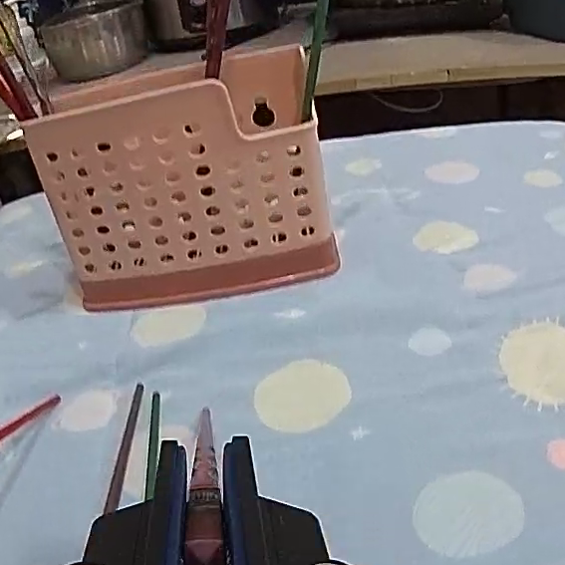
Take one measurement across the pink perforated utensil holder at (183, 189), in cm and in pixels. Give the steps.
Actual size ≈ 18.2 cm
Edge pixels: (52, 209), (321, 156)
Size in pixels = sqrt((321 - 52)^2 + (209 - 156)^2) = 274 px
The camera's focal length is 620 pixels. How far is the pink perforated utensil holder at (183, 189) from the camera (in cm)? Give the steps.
Depth = focal length * actual size / size in pixels = 620 * 18.2 / 274 = 41.2 cm
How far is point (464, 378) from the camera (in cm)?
30.6
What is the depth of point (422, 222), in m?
0.445
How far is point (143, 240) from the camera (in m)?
0.411
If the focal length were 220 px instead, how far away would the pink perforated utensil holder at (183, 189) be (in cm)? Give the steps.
Depth = focal length * actual size / size in pixels = 220 * 18.2 / 274 = 14.6 cm
